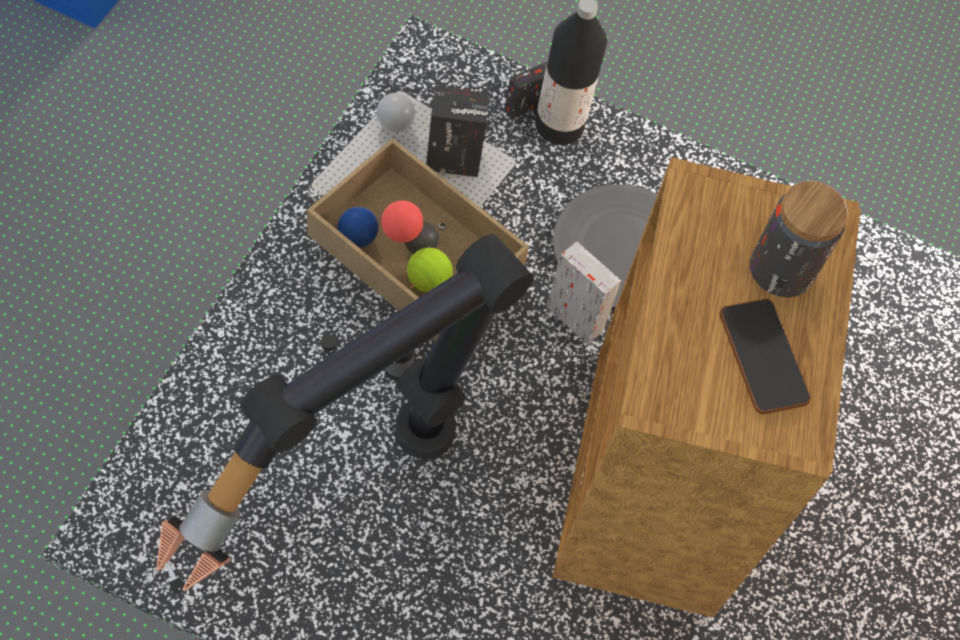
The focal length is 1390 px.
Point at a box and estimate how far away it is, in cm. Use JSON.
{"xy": [525, 91], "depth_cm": 238.7}
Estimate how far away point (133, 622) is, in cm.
286.1
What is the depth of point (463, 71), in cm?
248.2
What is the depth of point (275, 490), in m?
2.071
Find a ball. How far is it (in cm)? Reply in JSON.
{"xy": [402, 221], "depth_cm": 218.6}
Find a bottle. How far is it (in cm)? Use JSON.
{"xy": [571, 75], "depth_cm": 225.8}
